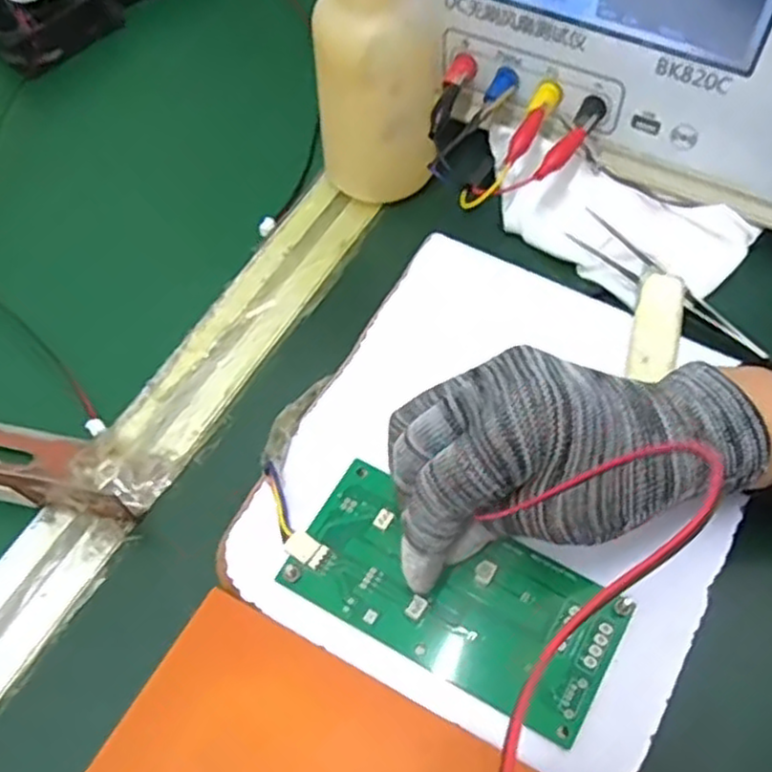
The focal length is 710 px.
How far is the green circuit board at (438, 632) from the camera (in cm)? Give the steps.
Edge pixels: (315, 515), (603, 678)
Actual size across the view ≈ 13.6 cm
Apparent size = √((603 - 315)² + (678 - 515)²) = 331 px
Depth = focal length × actual size / apparent size = 710 × 13.6 / 331 = 29.2 cm
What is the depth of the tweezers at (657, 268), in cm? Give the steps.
Edge pixels: (586, 207), (766, 356)
Actual size across the view ≈ 11.8 cm
Apparent size = √((766 - 586)² + (356 - 207)²) = 234 px
Depth = focal length × actual size / apparent size = 710 × 11.8 / 234 = 35.8 cm
